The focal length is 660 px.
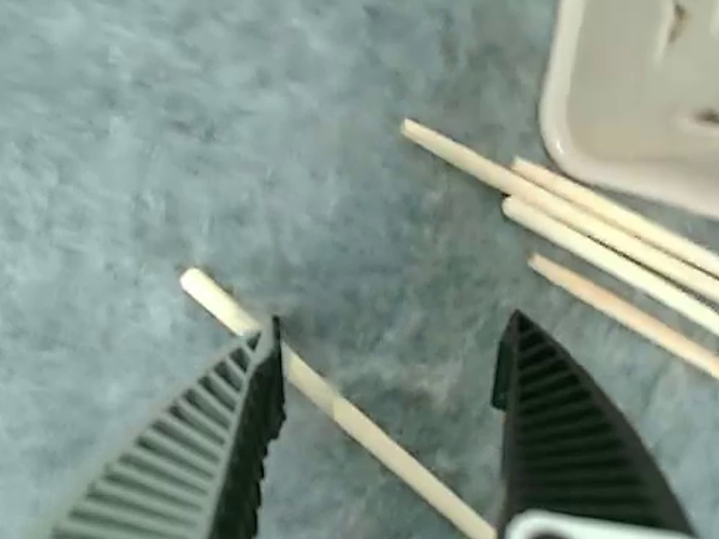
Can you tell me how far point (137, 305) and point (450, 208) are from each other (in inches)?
3.14

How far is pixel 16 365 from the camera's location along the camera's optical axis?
150 mm

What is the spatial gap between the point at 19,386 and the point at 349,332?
76 millimetres

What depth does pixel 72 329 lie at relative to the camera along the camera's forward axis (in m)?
0.152

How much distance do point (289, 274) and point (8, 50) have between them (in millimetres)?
82

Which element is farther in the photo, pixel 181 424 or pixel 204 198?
pixel 204 198

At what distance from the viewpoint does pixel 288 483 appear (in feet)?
0.525

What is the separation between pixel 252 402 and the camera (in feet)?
0.363

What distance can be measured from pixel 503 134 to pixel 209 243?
0.080 meters

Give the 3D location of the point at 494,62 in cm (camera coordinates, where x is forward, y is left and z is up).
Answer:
(17.3, -3.5, 5.4)

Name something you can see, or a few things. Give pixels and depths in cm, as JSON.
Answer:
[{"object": "single chopstick", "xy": [327, 408], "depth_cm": 16.2}]

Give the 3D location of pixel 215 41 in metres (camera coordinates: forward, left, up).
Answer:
(0.161, 0.035, 0.055)

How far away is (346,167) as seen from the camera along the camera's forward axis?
16.5cm

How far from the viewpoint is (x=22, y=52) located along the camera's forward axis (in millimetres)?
152

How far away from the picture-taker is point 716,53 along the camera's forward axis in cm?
12.8

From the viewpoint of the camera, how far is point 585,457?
0.302ft

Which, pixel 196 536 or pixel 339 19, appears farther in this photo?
pixel 339 19
